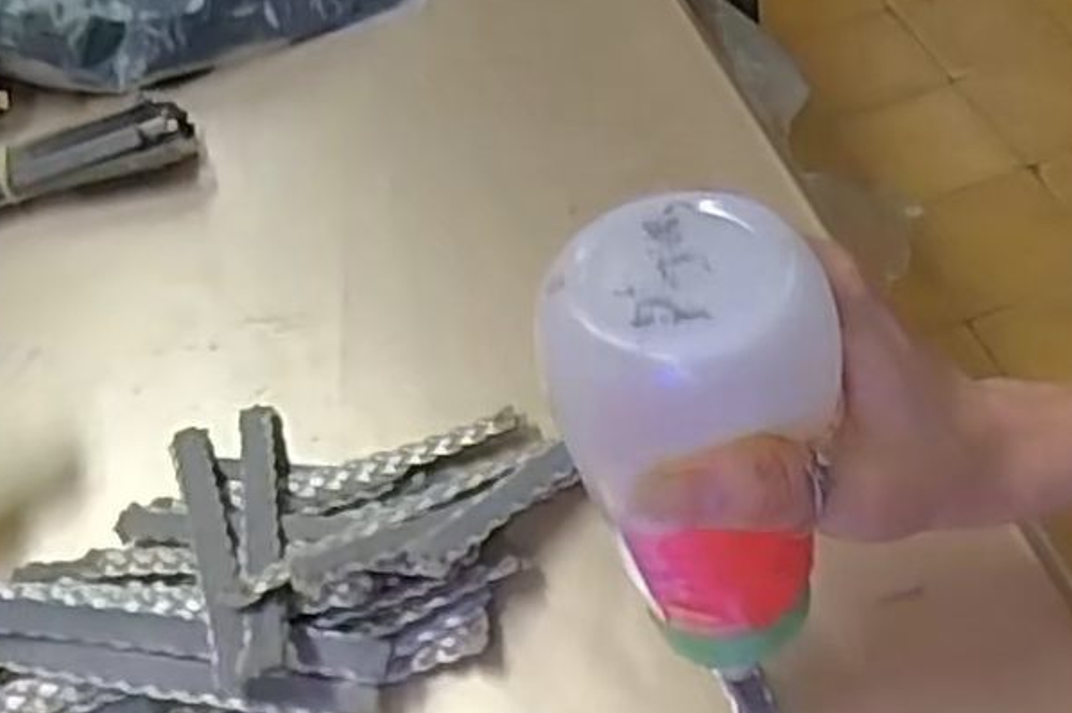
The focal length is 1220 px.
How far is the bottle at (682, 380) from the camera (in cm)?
29.4
